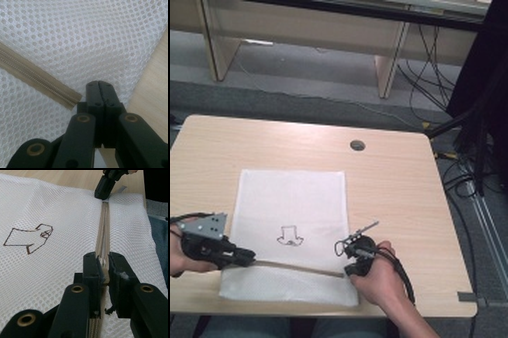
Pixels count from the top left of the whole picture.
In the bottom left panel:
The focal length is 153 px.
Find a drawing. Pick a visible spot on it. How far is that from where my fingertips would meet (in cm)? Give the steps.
Where the fingertips would meet: pixel (103, 264), depth ≈ 11.4 cm
Drawing: pixel (29, 238), depth ≈ 21.8 cm
Forward = object depth - fingertip depth = 21.8 - 11.4 = 10.4 cm
Right of the fingertips ≈ -9.7 cm
Down from the fingertips ≈ -2.9 cm
Distance = √(forward² + right² + down²) = √(10.4² + (-9.7)² + (-2.9)²) = 14.5 cm
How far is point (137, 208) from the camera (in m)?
0.276
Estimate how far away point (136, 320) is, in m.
0.070
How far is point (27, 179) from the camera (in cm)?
30.3
